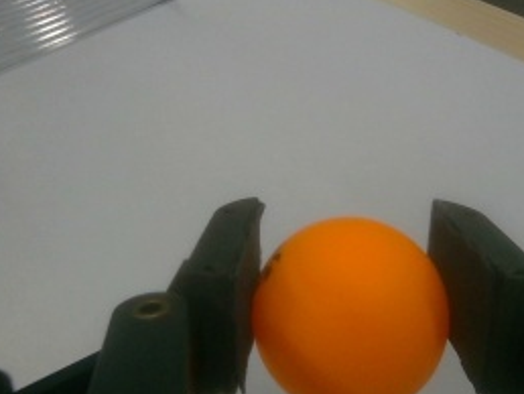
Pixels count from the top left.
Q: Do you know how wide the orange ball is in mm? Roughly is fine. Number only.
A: 35
